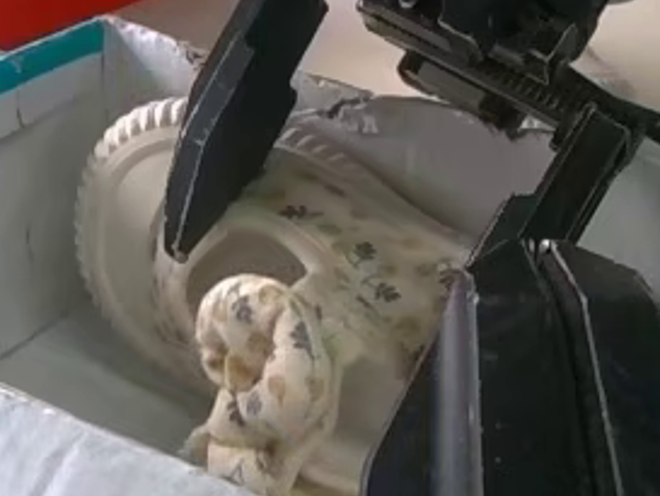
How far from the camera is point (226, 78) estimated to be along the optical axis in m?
0.209

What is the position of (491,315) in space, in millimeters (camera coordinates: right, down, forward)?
(13, 5, 73)

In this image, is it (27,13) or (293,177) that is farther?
(27,13)

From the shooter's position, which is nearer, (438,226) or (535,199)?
(535,199)

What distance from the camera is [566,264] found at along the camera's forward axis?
0.268 feet

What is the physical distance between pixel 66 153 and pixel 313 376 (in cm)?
11.9

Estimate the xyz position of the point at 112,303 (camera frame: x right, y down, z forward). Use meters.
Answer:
(-0.053, 0.014, 0.247)

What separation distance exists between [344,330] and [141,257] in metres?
0.065

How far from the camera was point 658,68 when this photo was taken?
461 millimetres

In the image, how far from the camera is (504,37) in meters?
0.179

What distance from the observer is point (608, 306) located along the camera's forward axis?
7.4 centimetres

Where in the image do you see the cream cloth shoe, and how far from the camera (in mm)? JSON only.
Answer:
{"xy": [320, 306], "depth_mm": 194}

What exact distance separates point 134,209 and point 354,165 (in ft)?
0.172

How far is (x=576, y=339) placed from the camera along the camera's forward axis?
0.229ft

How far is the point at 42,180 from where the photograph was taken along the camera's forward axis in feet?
0.868

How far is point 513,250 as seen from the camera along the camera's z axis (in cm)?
8.7

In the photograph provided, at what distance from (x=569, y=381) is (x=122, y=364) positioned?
0.718 feet
